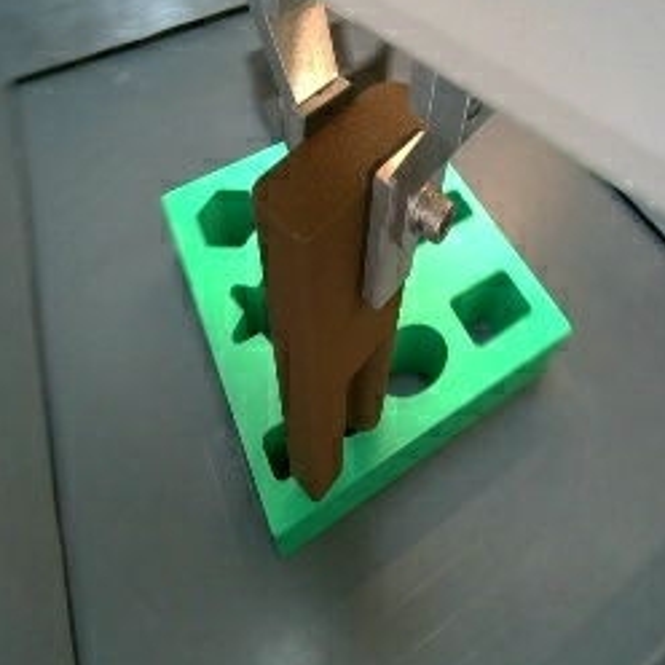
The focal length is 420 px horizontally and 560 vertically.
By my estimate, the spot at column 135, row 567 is 27.1cm from the camera.
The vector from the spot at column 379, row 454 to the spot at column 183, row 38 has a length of 48.3cm.
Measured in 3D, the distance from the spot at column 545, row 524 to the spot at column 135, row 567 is 27.8cm.
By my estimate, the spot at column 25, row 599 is 24.0cm from the camera.
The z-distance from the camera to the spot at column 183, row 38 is 52.6cm.
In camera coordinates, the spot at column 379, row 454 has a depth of 25.5cm.
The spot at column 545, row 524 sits 29.0cm from the camera.
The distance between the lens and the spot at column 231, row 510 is 28.8cm.
